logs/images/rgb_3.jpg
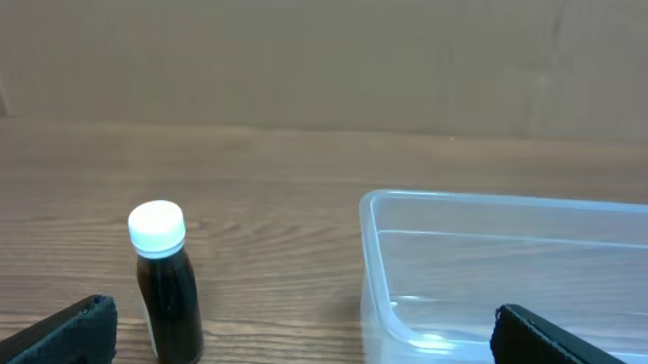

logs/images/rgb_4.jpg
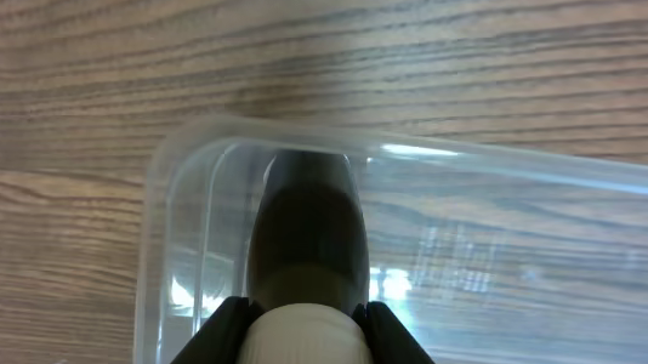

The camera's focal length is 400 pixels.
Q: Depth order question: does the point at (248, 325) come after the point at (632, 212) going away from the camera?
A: No.
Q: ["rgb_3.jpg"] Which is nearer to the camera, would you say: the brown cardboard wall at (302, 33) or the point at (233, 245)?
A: The point at (233, 245).
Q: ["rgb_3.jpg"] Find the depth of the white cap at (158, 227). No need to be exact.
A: Approx. 210 millimeters.
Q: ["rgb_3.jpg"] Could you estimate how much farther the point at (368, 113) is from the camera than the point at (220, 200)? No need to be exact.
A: Approx. 196 millimeters.
